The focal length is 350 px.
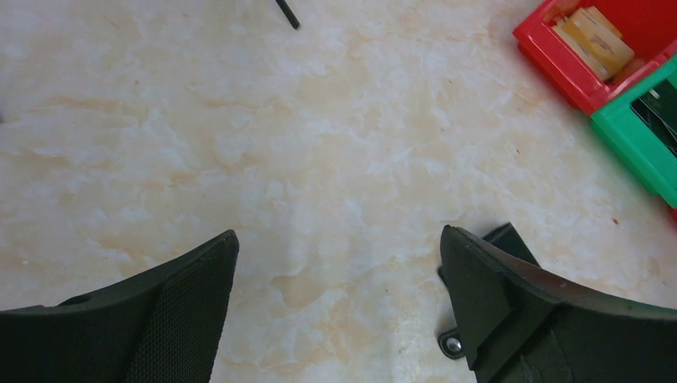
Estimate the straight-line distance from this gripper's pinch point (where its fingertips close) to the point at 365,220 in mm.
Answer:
140

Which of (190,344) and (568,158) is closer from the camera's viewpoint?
(190,344)

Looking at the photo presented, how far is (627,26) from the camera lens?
0.42 meters

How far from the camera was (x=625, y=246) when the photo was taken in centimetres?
33.9

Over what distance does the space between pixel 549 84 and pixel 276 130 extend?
0.32 metres

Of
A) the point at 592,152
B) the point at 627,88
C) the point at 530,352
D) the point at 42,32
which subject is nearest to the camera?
the point at 530,352

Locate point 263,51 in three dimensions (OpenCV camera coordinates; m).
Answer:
(-0.076, -0.131, 0.321)

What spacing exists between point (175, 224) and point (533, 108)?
0.37 metres

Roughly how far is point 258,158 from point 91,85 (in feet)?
0.47

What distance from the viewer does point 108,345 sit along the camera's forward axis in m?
0.07

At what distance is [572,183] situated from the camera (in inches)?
13.81

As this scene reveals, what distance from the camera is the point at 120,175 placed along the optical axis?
0.26 meters

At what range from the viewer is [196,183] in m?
0.27

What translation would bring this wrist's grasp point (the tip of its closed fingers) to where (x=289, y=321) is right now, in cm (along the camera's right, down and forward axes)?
(-4.0, 7.5, 10.0)

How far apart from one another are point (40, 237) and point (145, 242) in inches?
2.60

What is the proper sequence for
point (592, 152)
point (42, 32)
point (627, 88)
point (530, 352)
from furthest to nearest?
point (592, 152), point (627, 88), point (42, 32), point (530, 352)

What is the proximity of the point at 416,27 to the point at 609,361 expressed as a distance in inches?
14.96

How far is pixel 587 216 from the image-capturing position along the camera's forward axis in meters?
0.34

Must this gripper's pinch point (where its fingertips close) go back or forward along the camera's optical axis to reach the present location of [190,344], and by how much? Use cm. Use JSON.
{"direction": "back", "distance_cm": 5.0}

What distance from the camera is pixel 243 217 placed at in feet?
0.88

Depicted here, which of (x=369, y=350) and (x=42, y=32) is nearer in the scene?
(x=369, y=350)

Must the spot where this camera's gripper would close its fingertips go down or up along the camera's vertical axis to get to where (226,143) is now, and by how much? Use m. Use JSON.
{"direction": "up", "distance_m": 0.059}

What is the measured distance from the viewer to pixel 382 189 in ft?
0.99

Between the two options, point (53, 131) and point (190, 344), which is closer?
point (190, 344)

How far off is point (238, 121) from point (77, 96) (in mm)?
124

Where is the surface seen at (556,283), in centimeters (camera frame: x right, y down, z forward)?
(5.5, 2.4, 8.8)

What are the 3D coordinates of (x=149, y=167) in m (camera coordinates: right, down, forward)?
(-0.150, -0.019, 0.263)
